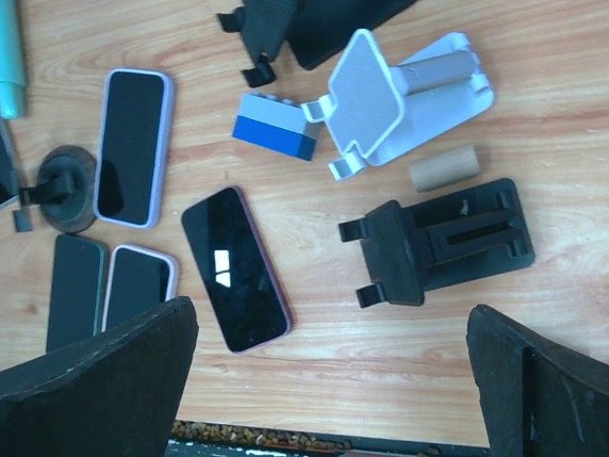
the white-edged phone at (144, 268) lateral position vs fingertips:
left 0.20 m
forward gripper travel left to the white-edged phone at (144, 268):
0.20 m
